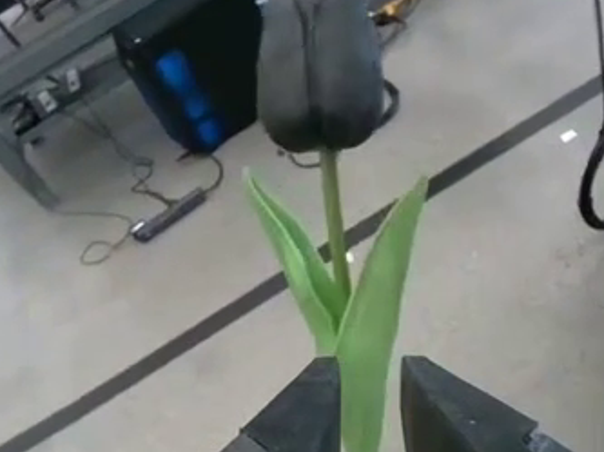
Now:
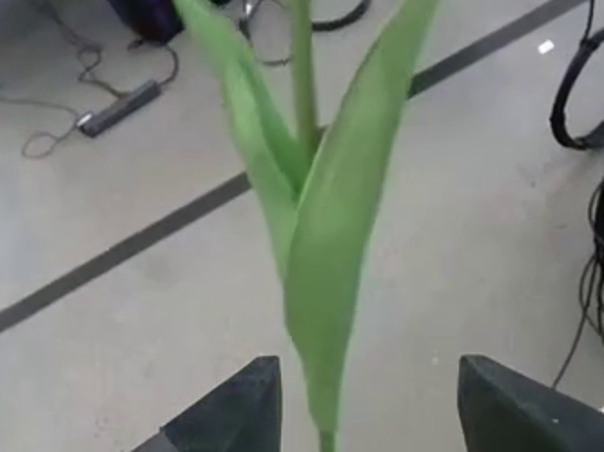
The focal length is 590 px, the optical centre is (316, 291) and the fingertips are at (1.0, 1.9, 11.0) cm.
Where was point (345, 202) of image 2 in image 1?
[373, 330]
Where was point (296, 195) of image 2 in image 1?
[336, 325]
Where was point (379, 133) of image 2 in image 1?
[393, 282]
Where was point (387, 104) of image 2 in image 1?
[396, 264]
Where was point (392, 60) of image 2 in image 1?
[397, 235]
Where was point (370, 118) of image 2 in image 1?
[386, 273]
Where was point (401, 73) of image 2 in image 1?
[401, 249]
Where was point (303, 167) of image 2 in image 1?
[341, 304]
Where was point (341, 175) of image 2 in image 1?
[369, 310]
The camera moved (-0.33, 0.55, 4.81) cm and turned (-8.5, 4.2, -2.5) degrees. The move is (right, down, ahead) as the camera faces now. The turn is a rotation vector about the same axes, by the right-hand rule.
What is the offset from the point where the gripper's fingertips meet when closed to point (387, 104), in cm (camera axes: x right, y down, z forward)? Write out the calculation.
In image 1: (396, 264)
Lens distortion: small
With the camera's turn undone = (396, 264) rotated by (8.5, -4.2, 2.5) degrees = (356, 178)
Disparity in y = 178 - 104 = 74 px
Pixels from centre = 178 - 291 = -113 px
Depth = (focal length · move down - pixels from centre · move ahead) / disparity = (590 · 0.55 - (-113) · 4.81) / 74 = (324.5 - (-543.53)) / 74 = 868.03 / 74 = 11.7 cm
Right of the camera = (x - centre x) · depth / focal length = (387 - 316) · 11.7 / 590 = 1.4 cm
Down from the camera = (y - centre y) · depth / focal length = (104 - 291) · 11.7 / 590 = -3.7 cm
Offset = (right, down, depth) - fingertips = (1.4, -3.7, 11.7) - (1.0, 1.9, 11.0) = (0.4, -5.6, 0.7) cm
Between the fingers? no
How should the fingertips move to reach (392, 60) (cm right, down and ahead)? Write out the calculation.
In image 1: (397, 235)
Lens distortion: small
With the camera's turn undone = (397, 235) rotated by (8.5, -4.2, 2.5) degrees = (359, 148)
Disparity in y = 148 - 60 = 88 px
Pixels from centre = 148 - 291 = -143 px
Depth = (focal length · move down - pixels from centre · move ahead) / disparity = (590 · 0.55 - (-143) · 4.81) / 88 = (324.5 - (-687.83)) / 88 = 1012.33 / 88 = 11.5 cm
Right of the camera = (x - centre x) · depth / focal length = (392 - 316) · 11.5 / 590 = 1.5 cm
Down from the camera = (y - centre y) · depth / focal length = (60 - 291) · 11.5 / 590 = -4.5 cm
Offset = (right, down, depth) - fingertips = (1.5, -4.5, 11.5) - (1.0, 1.9, 11.0) = (0.5, -6.4, 0.5) cm
Between the fingers? no
